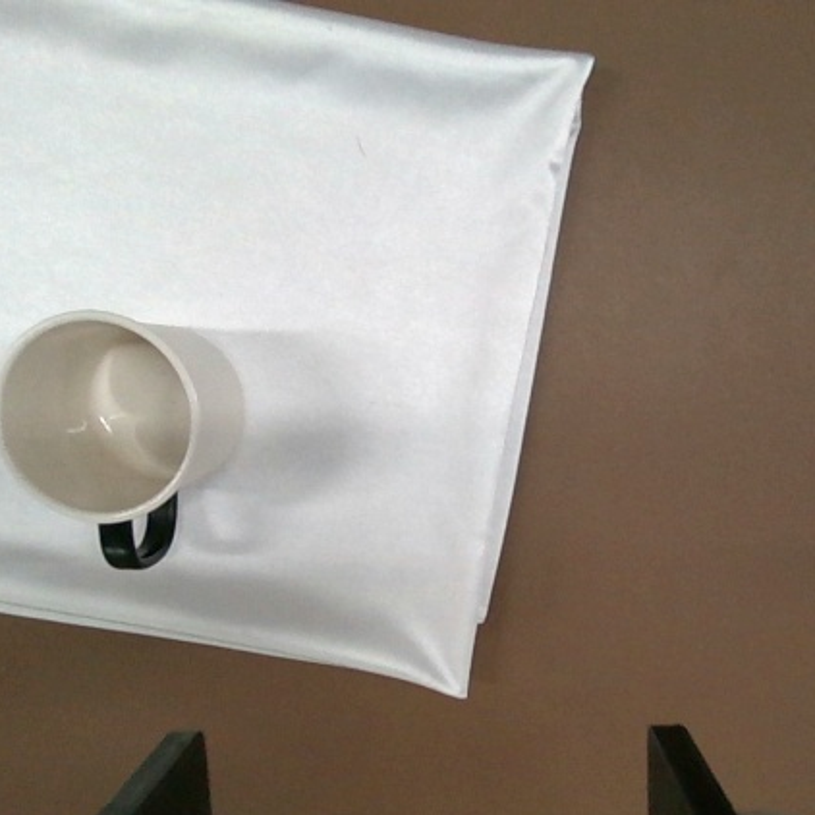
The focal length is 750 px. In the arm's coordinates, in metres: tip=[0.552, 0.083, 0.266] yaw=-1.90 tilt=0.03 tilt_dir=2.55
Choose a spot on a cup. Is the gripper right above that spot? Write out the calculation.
Cup: pixel (120, 410)
Spot straight below the gripper: (458, 508)
Gap right in the image ≈ -0.188 m
Gap up in the image ≈ 0.058 m
Image right, in the arm's axes = (cos(yaw), sin(yaw)) = (cos(-1.90), sin(-1.90)) = (-0.323, -0.946)
Image up, in the arm's axes = (-sin(yaw), cos(yaw)) = (0.946, -0.323)
Move = gap right × image right + gap up × image up = -0.188 × (-0.323, -0.946) + 0.058 × (0.946, -0.323) = (0.116, 0.159) m
New position = tip + move = (0.552, 0.083) + (0.116, 0.159) = (0.668, 0.242) m
Distance to move = √(0.116² + 0.159²) = 0.197 m
Lined up (within 0.02 m)? 0.197 ≥ 0.02, so no
